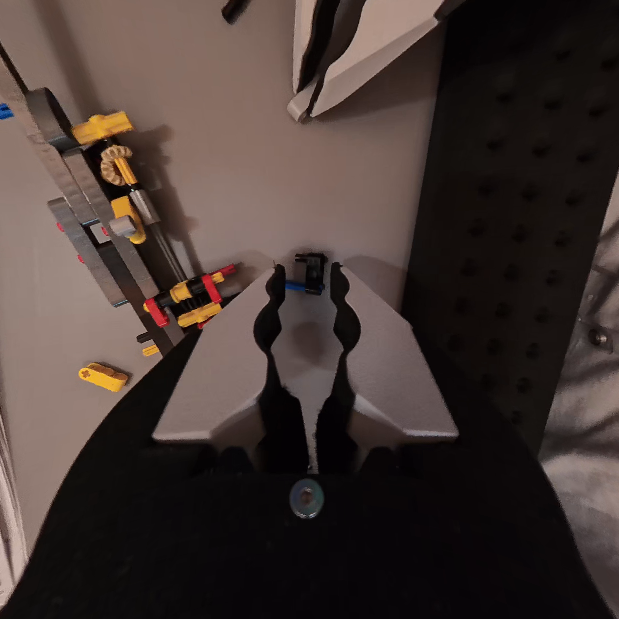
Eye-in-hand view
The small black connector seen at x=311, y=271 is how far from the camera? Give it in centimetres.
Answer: I'd say 15.6 cm.
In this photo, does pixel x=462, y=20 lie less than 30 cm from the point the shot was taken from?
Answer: Yep
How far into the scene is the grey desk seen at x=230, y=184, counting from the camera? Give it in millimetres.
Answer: That's 153 mm.
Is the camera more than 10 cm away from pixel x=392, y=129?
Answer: Yep
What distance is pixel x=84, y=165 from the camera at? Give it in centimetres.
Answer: The depth is 12.6 cm.
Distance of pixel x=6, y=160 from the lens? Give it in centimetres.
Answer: Depth: 14.3 cm.
